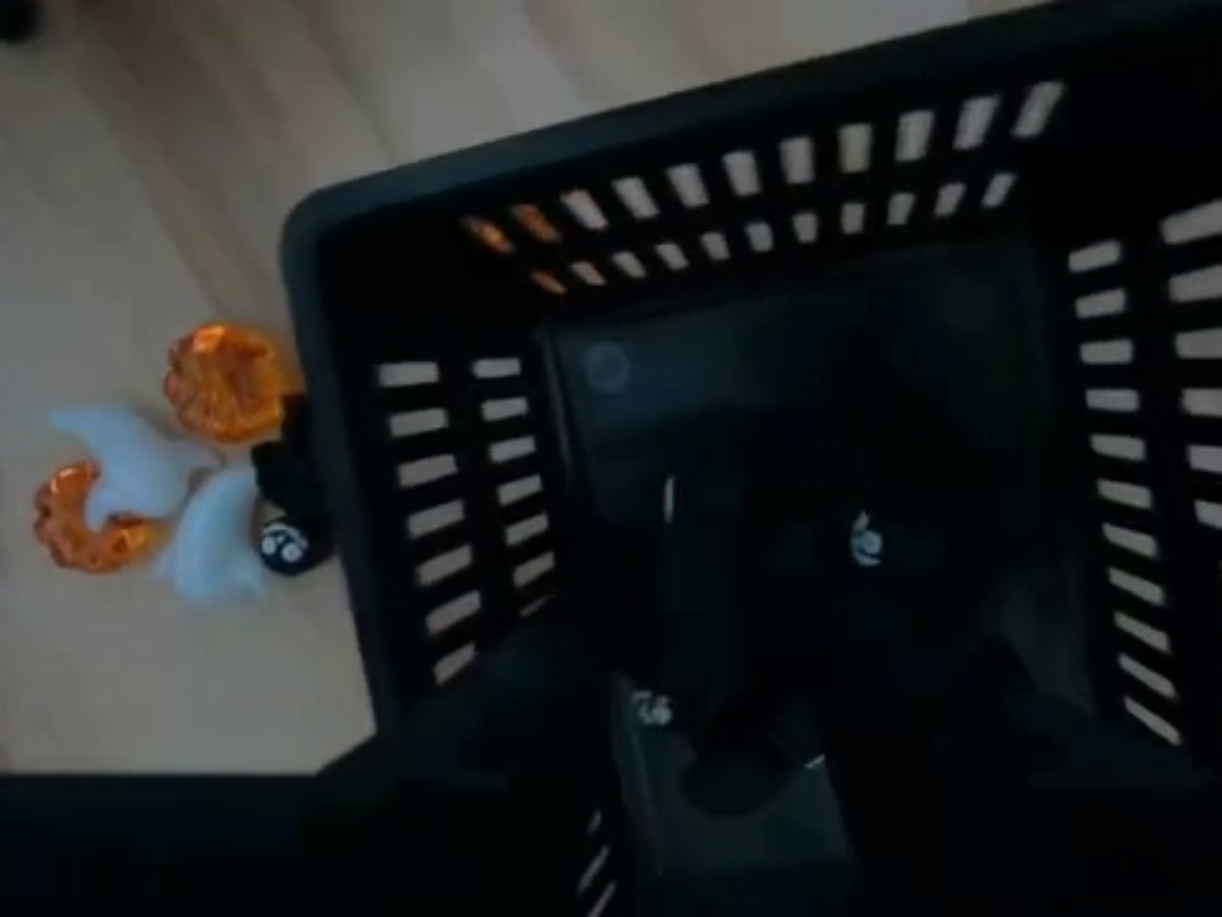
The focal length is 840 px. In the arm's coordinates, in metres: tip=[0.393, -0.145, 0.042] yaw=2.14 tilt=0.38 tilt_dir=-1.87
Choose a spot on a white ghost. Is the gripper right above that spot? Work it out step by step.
White ghost: pixel (148, 462)
Going straight down, the gripper lands at: (730, 563)
Offset right in the picture ≈ -0.119 m
Offset up in the picture ≈ 0.013 m
Picture right, in the arm's axes = (cos(yaw), sin(yaw)) = (cos(2.14), sin(2.14)) = (-0.539, 0.842)
Picture up, in the arm's axes = (-sin(yaw), cos(yaw)) = (-0.842, -0.539)
Move = offset right · picture right + offset up · picture up = -0.119 · (-0.539, 0.842) + 0.013 · (-0.842, -0.539) = (0.053, -0.107) m
Goal = tip + move = (0.393, -0.145) + (0.053, -0.107) = (0.446, -0.252) m
Length of the move = √(0.053² + (-0.107)²) = 0.119 m
Lined up (within 0.02 m)? 0.119 ≥ 0.02, so no
